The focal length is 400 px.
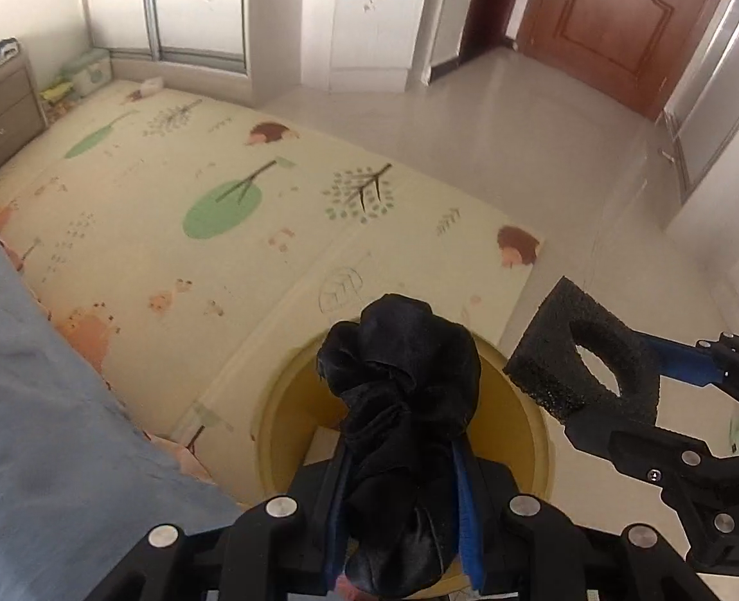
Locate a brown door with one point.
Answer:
[606, 2]

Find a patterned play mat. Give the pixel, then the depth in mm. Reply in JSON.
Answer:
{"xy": [195, 214], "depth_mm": 855}

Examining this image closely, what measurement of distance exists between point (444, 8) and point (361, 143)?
0.684 metres

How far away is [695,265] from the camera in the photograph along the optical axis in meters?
0.975

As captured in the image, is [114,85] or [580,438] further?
[114,85]

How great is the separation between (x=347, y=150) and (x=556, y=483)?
950mm

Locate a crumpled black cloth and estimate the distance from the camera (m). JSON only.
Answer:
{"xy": [400, 381], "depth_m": 0.109}

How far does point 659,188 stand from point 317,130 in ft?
4.226

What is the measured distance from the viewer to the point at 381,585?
0.265ft

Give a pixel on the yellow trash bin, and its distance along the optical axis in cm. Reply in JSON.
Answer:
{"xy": [284, 426], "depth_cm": 39.0}

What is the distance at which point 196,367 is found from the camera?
2.105ft

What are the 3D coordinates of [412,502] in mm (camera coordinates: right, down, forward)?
(10, 51, 90)

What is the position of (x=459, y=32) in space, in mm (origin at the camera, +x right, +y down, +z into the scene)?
(342, -1134, 1352)

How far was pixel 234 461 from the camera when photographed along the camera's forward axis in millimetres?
557

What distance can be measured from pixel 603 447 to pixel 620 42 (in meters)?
2.350

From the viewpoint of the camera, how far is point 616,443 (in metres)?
0.112

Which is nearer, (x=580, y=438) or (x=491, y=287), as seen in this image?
(x=580, y=438)

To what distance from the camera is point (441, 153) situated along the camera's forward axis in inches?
42.71

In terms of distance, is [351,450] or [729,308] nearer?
[351,450]

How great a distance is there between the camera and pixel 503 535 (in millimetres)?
66

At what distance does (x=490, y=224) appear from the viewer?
3.025 feet
